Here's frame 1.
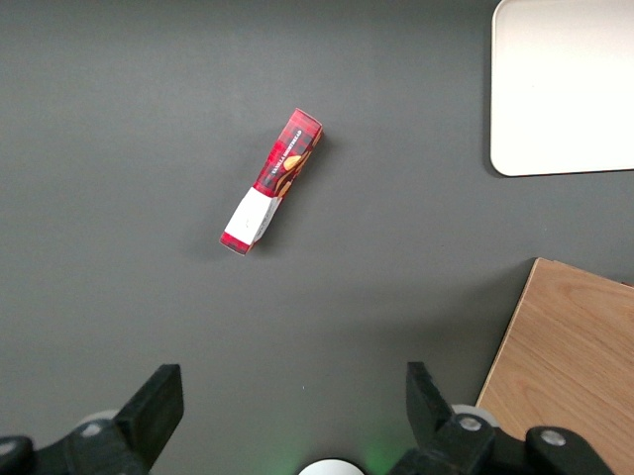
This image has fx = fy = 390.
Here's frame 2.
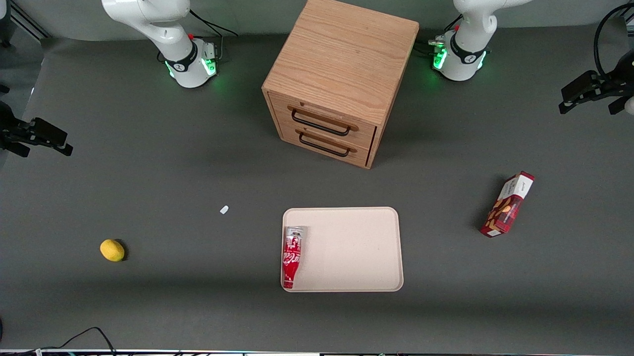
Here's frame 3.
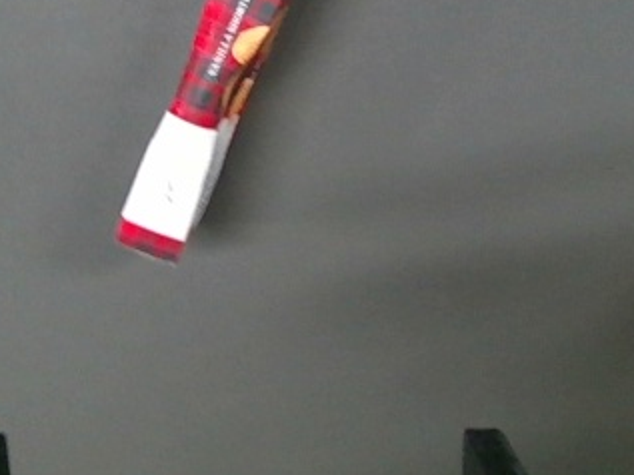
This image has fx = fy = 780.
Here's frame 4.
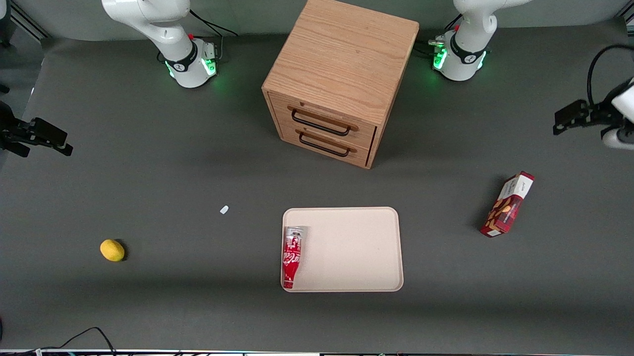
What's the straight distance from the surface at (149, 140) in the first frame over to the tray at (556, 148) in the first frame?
64.3 cm
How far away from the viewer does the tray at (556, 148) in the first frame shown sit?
60.6 cm
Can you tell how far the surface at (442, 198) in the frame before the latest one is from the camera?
57.7 cm
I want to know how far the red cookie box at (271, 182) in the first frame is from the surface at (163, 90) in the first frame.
24.7 cm
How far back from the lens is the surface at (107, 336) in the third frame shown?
60.1 cm
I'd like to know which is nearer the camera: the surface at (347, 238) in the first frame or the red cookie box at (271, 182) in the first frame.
the red cookie box at (271, 182) in the first frame
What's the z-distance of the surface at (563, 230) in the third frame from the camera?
58.7 cm
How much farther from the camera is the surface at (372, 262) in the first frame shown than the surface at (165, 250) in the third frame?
15.9 cm
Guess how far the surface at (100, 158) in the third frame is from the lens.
56.0 cm
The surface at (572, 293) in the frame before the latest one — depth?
60.2 cm
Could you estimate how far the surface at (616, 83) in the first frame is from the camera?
58.9 cm
